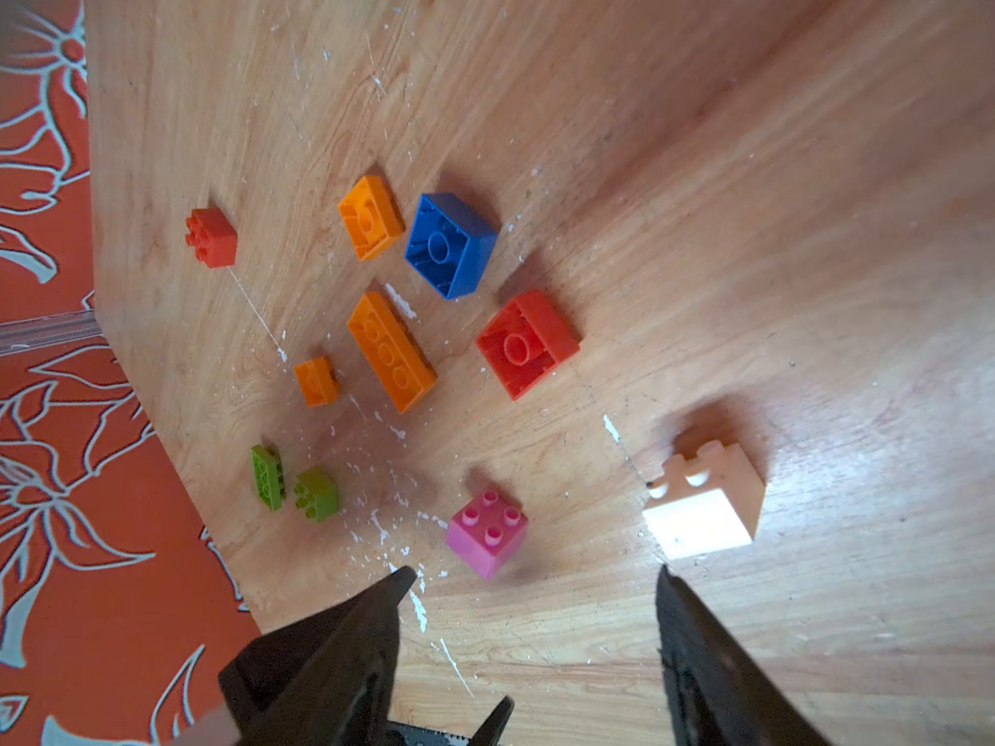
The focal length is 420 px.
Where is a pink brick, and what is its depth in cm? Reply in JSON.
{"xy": [489, 533], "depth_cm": 22.5}
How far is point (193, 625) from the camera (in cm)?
69.7
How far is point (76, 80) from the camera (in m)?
0.460
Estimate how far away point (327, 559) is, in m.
0.434
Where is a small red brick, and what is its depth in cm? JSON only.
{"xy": [209, 237], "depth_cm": 33.1}
